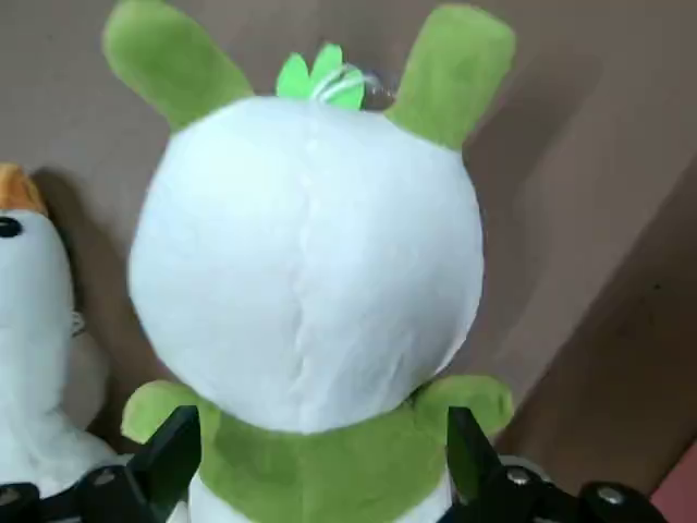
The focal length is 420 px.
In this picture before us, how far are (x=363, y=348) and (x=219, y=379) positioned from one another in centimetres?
4.9

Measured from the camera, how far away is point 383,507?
142 millimetres

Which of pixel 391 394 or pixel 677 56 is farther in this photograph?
pixel 677 56

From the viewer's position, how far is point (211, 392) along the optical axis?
14.4cm

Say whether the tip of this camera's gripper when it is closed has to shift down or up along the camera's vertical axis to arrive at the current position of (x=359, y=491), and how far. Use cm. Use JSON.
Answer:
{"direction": "down", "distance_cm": 2.2}

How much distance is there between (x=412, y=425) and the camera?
15.4 centimetres

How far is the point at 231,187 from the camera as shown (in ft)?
0.416

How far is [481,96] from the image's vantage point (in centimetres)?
13.8

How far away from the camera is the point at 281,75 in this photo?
155 millimetres

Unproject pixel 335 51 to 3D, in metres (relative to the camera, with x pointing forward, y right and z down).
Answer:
(0.154, -0.005, -0.078)

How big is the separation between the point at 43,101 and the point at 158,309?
16.2 centimetres

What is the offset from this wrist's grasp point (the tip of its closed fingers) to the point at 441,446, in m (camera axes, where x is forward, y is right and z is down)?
(0.002, 0.043, 0.014)

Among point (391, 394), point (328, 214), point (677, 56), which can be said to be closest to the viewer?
point (328, 214)

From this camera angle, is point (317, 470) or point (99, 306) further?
point (99, 306)

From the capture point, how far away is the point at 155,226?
13.6 cm

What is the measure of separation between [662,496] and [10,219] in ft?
1.156

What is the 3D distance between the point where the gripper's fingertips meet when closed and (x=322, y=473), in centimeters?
2.3

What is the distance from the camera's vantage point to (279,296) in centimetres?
12.5

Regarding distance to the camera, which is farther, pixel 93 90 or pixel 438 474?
pixel 93 90

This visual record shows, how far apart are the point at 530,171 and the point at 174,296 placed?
174 mm

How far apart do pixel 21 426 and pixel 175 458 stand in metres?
0.112

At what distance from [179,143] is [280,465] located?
0.372 feet

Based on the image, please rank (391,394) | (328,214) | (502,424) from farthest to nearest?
1. (502,424)
2. (391,394)
3. (328,214)

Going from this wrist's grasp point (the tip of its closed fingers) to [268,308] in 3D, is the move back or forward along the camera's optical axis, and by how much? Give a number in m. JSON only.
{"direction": "back", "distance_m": 0.030}

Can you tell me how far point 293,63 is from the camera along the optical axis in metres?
0.154

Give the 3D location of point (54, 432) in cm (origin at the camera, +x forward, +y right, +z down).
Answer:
(19.1, -13.5, 7.7)

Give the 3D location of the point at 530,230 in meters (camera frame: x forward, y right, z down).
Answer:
(0.212, 0.091, -0.017)
